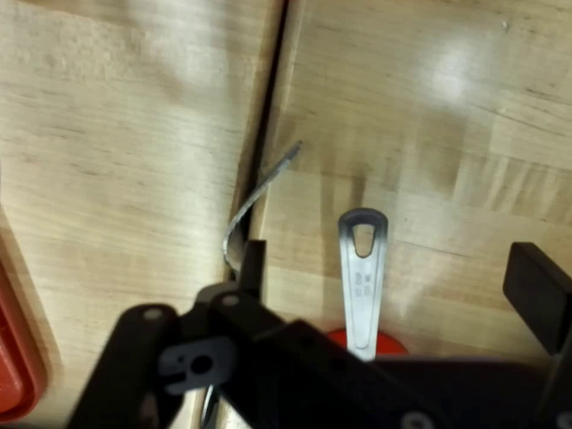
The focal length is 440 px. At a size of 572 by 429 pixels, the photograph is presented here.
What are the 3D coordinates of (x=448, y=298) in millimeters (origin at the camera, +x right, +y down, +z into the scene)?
(84, 43, 220)

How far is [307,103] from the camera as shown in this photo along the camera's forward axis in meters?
0.183

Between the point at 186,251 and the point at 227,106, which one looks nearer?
the point at 227,106

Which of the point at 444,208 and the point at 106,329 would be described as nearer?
the point at 444,208

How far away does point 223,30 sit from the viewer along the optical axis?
173 millimetres

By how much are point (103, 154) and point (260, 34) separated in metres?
0.087

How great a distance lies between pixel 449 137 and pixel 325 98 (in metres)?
0.056

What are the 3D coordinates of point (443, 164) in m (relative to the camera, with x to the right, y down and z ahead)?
(0.070, -0.022, 0.190)

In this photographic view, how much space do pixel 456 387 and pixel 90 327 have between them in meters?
0.210

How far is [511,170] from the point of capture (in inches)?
7.42

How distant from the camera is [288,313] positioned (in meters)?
0.230

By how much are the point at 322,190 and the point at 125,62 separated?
3.84 inches

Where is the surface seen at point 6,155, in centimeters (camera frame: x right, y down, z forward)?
(-12.3, -2.6, 20.1)

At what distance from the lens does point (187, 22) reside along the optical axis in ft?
0.566

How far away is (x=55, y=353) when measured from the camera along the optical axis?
0.250m

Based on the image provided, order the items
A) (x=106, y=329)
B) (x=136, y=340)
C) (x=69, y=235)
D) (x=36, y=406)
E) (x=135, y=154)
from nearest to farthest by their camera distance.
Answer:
(x=136, y=340) → (x=135, y=154) → (x=69, y=235) → (x=106, y=329) → (x=36, y=406)

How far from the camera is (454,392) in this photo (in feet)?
0.277

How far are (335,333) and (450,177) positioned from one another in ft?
0.332

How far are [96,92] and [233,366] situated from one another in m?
0.132

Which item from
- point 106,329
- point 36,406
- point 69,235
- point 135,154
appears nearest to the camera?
point 135,154

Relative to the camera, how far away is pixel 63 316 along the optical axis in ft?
0.783

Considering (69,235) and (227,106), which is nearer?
(227,106)

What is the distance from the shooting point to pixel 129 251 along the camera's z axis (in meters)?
0.219
